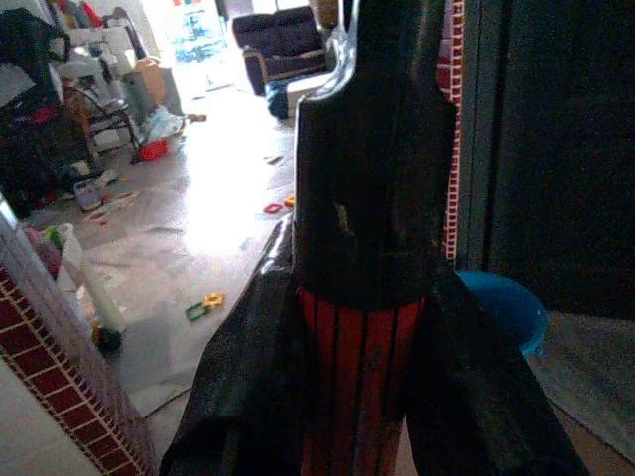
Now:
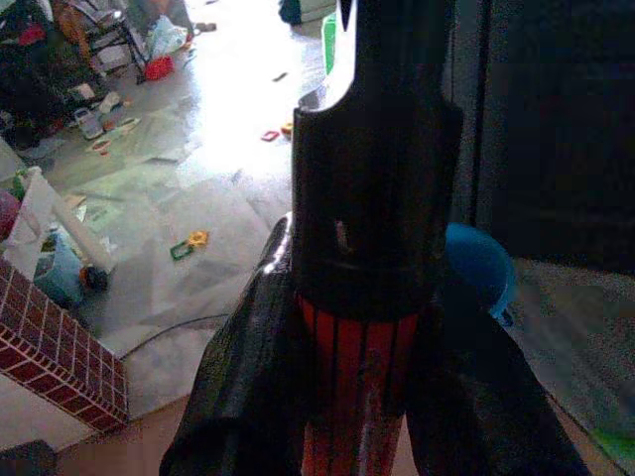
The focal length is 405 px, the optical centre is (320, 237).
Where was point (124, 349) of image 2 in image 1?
[147, 408]
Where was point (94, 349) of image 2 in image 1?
[127, 403]
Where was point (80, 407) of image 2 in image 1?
[117, 464]
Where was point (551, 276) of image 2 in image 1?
[558, 321]
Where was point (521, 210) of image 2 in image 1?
[528, 262]
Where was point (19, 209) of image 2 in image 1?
[61, 259]
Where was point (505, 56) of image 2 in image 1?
[514, 132]
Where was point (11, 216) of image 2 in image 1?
[56, 264]
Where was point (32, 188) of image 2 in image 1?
[69, 242]
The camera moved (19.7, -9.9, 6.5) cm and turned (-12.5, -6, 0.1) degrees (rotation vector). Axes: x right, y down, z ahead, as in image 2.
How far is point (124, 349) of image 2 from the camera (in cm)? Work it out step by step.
Same point in image 1: (147, 408)
Lens distortion: small
With the camera's turn undone = (147, 408) rotated by (12.5, 6, -0.1) degrees = (204, 307)
Parallax in x = 204 - 124 = 80 px
Pixels from centre = 204 - 320 = -116 px
Depth = (focal length · move right - pixels from centre · move ahead) / parallax = (405 · 19.7 - (-116) · 6.5) / 80 = (7978.5 - (-754)) / 80 = 8732.5 / 80 = 109.2 cm
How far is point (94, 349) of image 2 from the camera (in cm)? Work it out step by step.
Same point in image 1: (127, 403)
Lens distortion: small
With the camera's turn undone = (127, 403) rotated by (12.5, 6, -0.1) degrees = (187, 303)
Parallax in x = 187 - 94 = 93 px
Pixels from centre = 187 - 320 = -133 px
Depth = (focal length · move right - pixels from centre · move ahead) / parallax = (405 · 19.7 - (-133) · 6.5) / 93 = (7978.5 - (-864.5)) / 93 = 8843 / 93 = 95.1 cm
